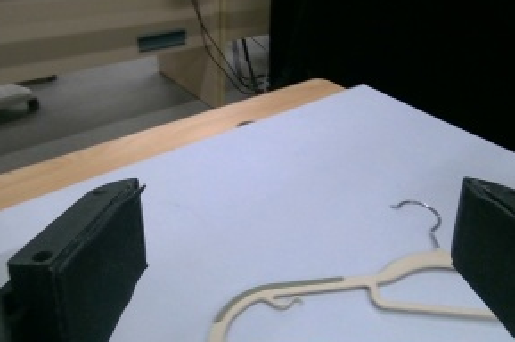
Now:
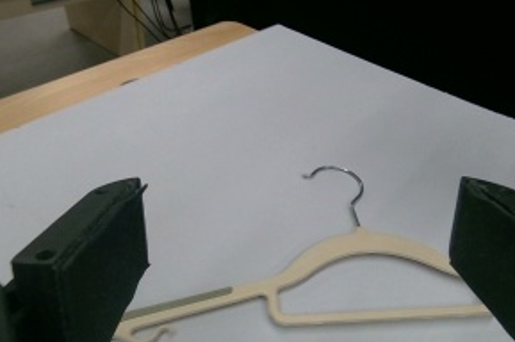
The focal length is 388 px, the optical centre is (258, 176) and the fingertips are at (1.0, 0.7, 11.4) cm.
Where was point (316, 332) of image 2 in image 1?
[408, 316]
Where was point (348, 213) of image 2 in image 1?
[429, 237]
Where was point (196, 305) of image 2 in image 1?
[318, 286]
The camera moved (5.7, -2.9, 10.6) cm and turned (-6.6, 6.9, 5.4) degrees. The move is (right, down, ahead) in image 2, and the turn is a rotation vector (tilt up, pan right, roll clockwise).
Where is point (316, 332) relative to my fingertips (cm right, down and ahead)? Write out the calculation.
In image 1: (408, 316)
Lens distortion: small
With the camera's turn undone = (408, 316) rotated by (6.6, -6.9, -5.4) degrees = (362, 252)
Disparity in y = 252 - 332 = -80 px
Pixels from centre = 252 - 176 = 76 px
Depth = (focal length × move down - pixels from centre × move ahead) / disparity = (388 × (-2.9) - 76 × 10.6) / (-80) = (-1125.2 - 805.6) / (-80) = -1930.8 / (-80) = 24.1 cm
Right of the camera = (x - centre x) × depth / focal length = (316 - 258) × 24.1 / 388 = 3.6 cm
Down from the camera = (y - centre y) × depth / focal length = (332 - 176) × 24.1 / 388 = 9.7 cm
From the fingertips = (right, down, depth) - fingertips = (3.6, 9.7, 24.1) - (1.0, 0.7, 11.4) = (2.6, 9.0, 12.7) cm
If I closed now, would that point be between the fingertips? no
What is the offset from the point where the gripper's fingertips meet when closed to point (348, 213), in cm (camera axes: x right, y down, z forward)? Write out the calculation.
In image 1: (429, 237)
Lens distortion: small
With the camera's turn undone = (429, 237) rotated by (6.6, -6.9, -5.4) degrees = (377, 177)
Disparity in y = 177 - 213 = -36 px
Pixels from centre = 177 - 176 = 1 px
Depth = (focal length × move down - pixels from centre × move ahead) / disparity = (388 × (-2.9) - 1 × 10.6) / (-36) = (-1125.2 - 10.6) / (-36) = -1135.8 / (-36) = 31.5 cm
Right of the camera = (x - centre x) × depth / focal length = (348 - 258) × 31.5 / 388 = 7.3 cm
Down from the camera = (y - centre y) × depth / focal length = (213 - 176) × 31.5 / 388 = 3.0 cm
From the fingertips = (right, down, depth) - fingertips = (7.3, 3.0, 31.5) - (1.0, 0.7, 11.4) = (6.3, 2.3, 20.1) cm
If I closed now, would that point be between the fingertips? no
